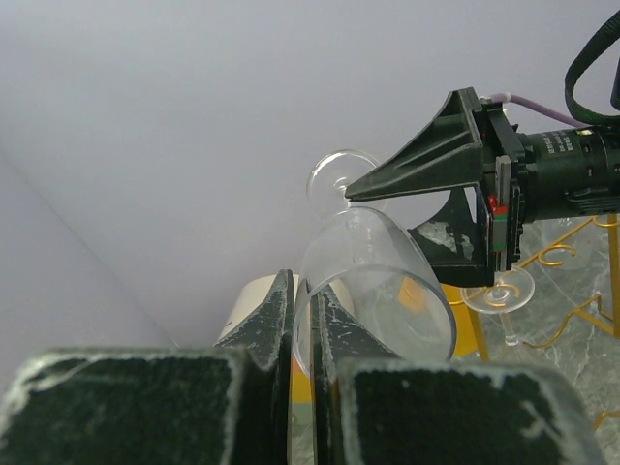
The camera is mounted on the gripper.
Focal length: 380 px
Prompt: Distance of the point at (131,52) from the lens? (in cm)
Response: 56.7 centimetres

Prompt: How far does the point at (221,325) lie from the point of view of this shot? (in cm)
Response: 83.4 centimetres

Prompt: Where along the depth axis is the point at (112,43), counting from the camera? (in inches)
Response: 21.9 inches

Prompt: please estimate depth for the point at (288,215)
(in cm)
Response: 75.8 centimetres

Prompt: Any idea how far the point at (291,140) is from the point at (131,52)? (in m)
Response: 0.286 metres

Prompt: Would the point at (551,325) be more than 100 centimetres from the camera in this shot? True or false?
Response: False

